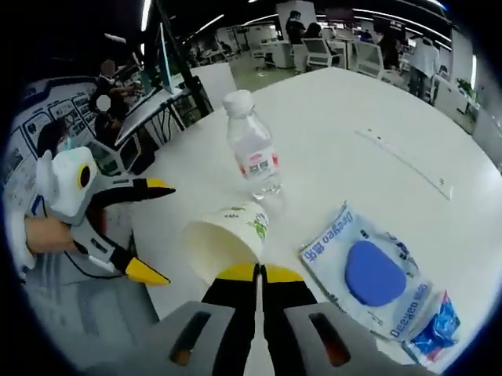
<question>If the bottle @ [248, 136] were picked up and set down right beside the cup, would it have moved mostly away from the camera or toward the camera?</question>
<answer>toward the camera</answer>
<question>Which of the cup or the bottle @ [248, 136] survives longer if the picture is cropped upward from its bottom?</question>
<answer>the bottle</answer>
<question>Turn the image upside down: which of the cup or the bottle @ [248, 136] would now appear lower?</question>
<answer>the bottle</answer>
